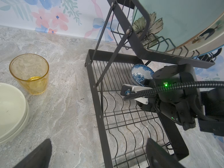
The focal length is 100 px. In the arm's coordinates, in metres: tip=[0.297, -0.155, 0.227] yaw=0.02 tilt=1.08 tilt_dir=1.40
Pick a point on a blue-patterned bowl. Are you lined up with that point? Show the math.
Blue-patterned bowl: at (140, 74)
Spot straight below the gripper: (72, 152)
Offset right in the picture ~ 0.267 m
Offset up in the picture ~ 0.285 m
Picture right, in the arm's axes = (cos(yaw), sin(yaw)) = (cos(0.02), sin(0.02)) = (1.000, 0.020)
Picture up, in the arm's axes = (-sin(yaw), cos(yaw)) = (-0.020, 1.000)
Move = offset right * picture right + offset up * picture up = 0.267 * (1.000, 0.020) + 0.285 * (-0.020, 1.000) = (0.261, 0.290) m
Goal = tip + move = (0.297, -0.155) + (0.261, 0.290) = (0.558, 0.135) m
Distance to move = sqrt(0.261**2 + 0.290**2) = 0.390 m
Lined up (within 0.02 m)? 0.390 >= 0.02, so no
